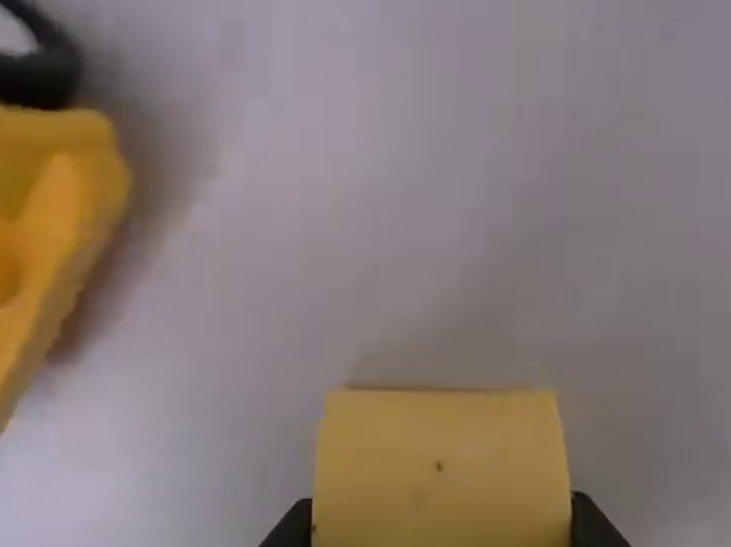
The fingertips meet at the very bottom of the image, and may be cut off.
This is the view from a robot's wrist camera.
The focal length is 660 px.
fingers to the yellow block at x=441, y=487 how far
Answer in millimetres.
20 mm

